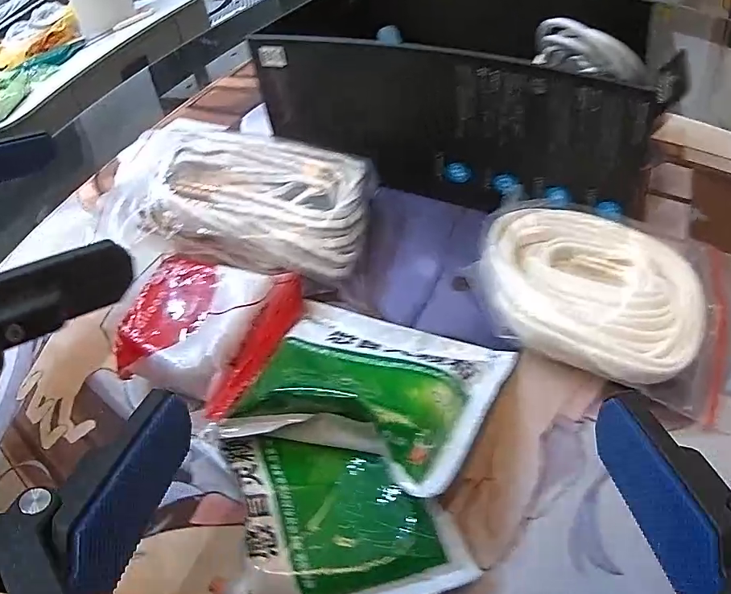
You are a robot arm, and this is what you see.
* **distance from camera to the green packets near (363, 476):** 14 centimeters
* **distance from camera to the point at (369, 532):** 12 centimeters
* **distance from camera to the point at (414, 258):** 20 centimeters
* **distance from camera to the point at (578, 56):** 15 centimeters
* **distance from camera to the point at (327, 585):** 11 centimeters
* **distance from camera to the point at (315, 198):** 20 centimeters
